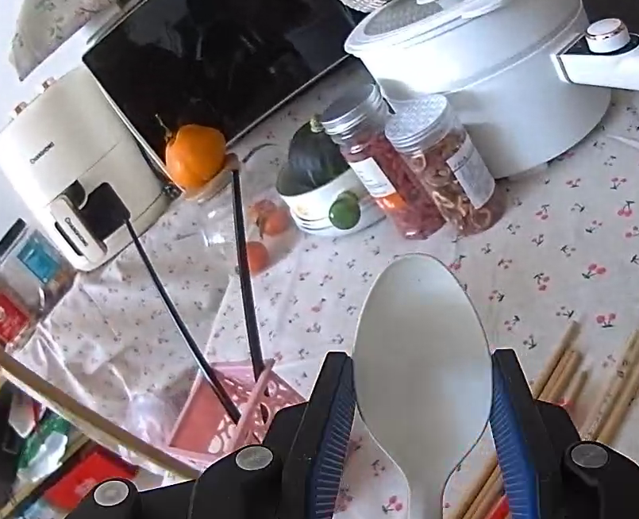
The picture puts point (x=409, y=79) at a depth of 391 millimetres.
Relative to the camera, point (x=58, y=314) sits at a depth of 778 millimetres.
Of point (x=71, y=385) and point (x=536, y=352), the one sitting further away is point (x=71, y=385).
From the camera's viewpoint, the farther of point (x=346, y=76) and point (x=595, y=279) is point (x=346, y=76).
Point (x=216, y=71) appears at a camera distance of 635 millimetres.
